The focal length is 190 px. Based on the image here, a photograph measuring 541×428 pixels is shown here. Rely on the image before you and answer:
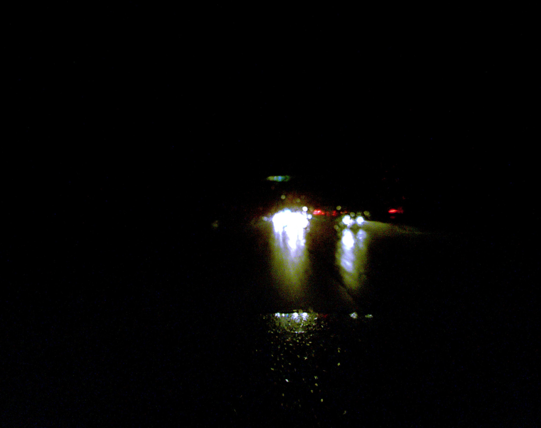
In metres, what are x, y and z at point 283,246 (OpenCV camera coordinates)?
(0.63, 1.56, 9.61)

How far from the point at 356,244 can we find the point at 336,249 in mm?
1788

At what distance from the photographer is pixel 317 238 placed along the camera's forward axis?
12300mm

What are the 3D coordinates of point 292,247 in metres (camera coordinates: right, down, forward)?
(1.02, 1.54, 9.35)

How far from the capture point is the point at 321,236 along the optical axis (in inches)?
531

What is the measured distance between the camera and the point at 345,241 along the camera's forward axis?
1094cm

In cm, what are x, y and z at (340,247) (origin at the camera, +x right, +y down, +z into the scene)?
(322, 146, 887)

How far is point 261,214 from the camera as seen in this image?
57905 millimetres

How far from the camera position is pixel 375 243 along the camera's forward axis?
9552mm

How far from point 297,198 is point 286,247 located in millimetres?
6821

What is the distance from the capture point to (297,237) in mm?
13130

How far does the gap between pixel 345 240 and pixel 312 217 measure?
46.9 m

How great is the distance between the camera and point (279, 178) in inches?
805

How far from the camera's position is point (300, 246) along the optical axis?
9607 millimetres

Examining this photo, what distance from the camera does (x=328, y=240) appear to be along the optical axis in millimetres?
11322

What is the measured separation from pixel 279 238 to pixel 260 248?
12.3ft
